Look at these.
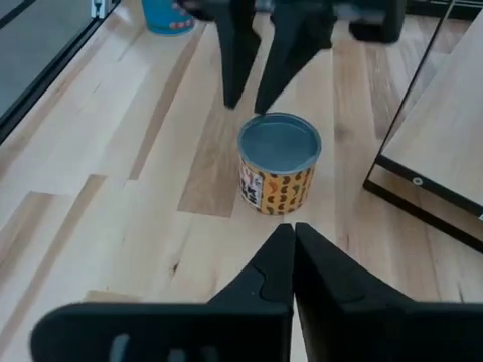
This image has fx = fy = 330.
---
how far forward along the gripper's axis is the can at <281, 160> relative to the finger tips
13.8 centimetres.
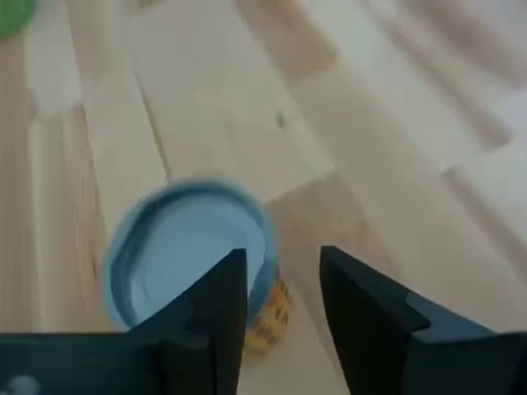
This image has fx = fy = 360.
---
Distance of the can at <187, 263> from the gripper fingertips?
4.0 centimetres.
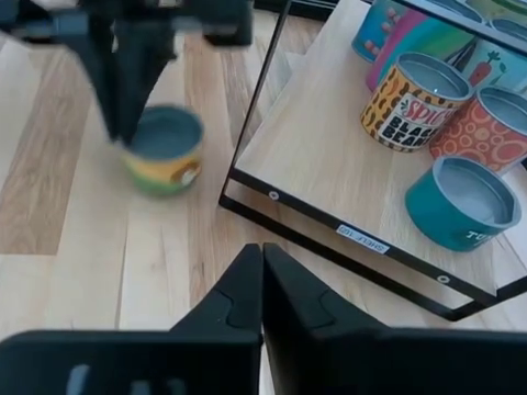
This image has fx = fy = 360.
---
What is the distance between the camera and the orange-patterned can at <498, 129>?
27.2 centimetres.
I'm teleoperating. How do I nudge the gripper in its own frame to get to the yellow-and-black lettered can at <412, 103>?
14.1 centimetres right, 2.9 centimetres up and 19.9 centimetres forward.
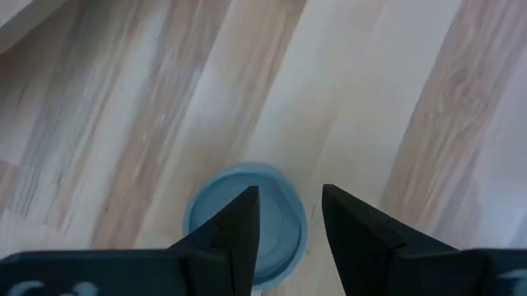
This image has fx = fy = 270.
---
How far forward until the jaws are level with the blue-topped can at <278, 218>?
5.5 centimetres.
